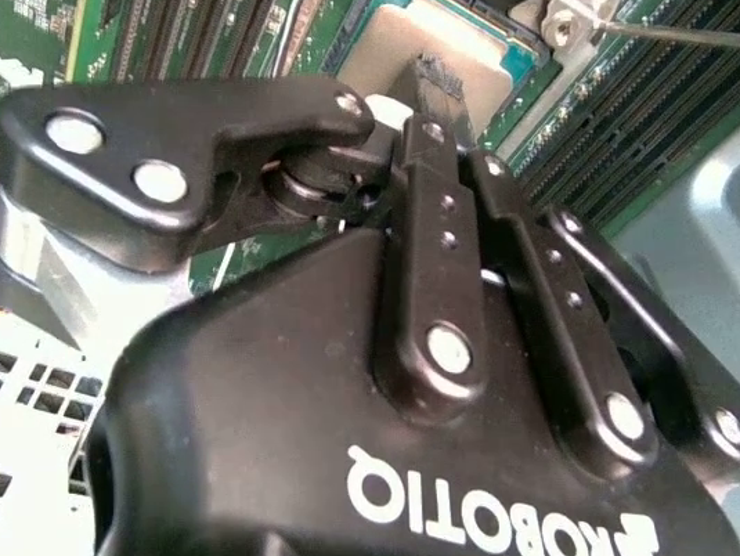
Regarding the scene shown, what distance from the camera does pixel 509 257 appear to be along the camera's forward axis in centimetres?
9.1

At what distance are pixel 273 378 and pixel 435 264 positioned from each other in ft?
0.090

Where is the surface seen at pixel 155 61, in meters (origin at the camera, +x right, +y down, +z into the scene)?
(-0.058, -0.058, 0.146)

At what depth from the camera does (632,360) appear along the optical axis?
96 millimetres

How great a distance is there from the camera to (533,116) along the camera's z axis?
0.524 ft

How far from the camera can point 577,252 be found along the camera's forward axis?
0.102 m

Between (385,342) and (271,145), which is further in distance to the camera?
(271,145)

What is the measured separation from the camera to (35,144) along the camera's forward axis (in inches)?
2.46

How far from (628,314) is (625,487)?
39 millimetres

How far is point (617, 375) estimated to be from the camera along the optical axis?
0.072 m

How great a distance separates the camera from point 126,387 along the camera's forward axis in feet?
0.174

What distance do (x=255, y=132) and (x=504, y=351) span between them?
49 millimetres

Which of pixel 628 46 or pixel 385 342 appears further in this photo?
pixel 628 46

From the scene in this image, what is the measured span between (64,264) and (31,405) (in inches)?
8.64

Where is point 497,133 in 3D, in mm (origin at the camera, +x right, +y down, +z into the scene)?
(38, -43, 164)

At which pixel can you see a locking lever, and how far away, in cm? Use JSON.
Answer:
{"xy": [713, 38], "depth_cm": 10.9}

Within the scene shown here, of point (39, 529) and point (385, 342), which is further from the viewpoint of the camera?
point (39, 529)

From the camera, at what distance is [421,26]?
13.5cm
